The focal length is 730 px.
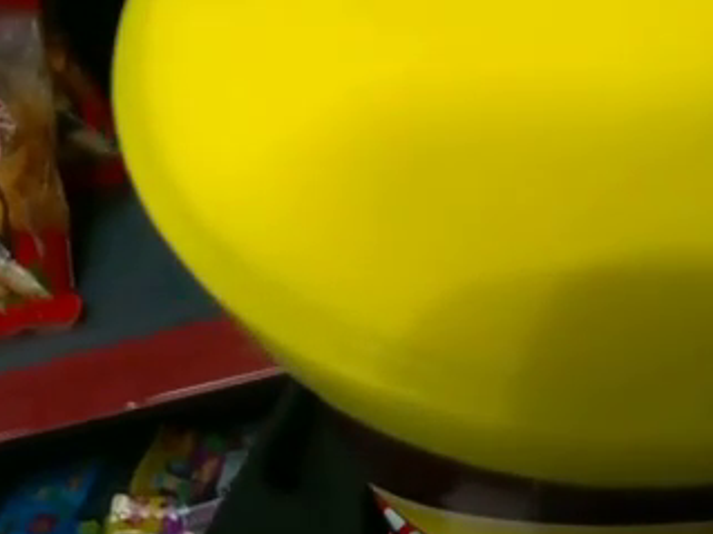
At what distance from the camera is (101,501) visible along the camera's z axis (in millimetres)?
920

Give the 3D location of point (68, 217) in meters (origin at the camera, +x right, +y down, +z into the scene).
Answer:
(-0.183, -0.031, 0.509)

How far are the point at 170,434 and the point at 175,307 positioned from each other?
1.793 ft

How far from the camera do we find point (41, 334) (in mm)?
460

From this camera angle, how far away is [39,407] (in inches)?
17.69

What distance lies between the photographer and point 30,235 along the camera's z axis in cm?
47.7

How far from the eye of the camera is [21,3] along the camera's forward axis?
53.1cm

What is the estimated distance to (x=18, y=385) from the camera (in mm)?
448

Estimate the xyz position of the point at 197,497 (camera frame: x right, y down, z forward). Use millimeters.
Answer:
(-175, 264, 848)

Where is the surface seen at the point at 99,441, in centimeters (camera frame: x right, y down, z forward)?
(-31.4, 22.1, 95.9)

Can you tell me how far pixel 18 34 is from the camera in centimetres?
52.9

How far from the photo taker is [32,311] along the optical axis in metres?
0.460

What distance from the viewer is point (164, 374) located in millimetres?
424

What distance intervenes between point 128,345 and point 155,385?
27 millimetres
